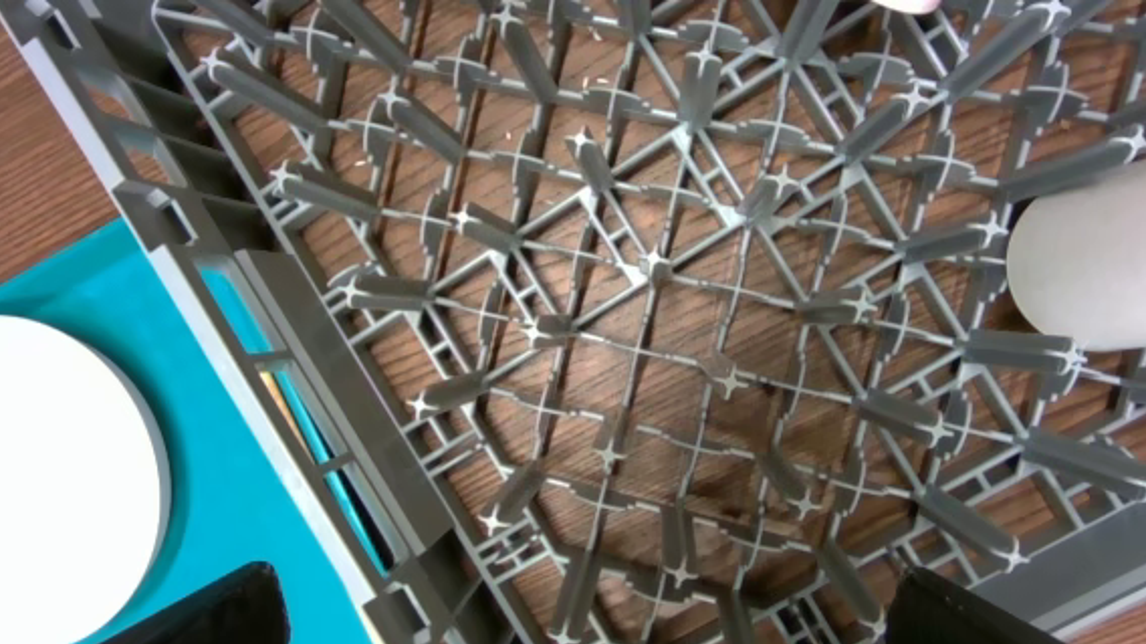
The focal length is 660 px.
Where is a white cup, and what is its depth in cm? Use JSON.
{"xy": [1134, 241], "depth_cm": 21.6}
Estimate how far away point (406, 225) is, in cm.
33.4
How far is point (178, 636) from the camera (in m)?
0.072
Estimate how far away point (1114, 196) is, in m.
0.230
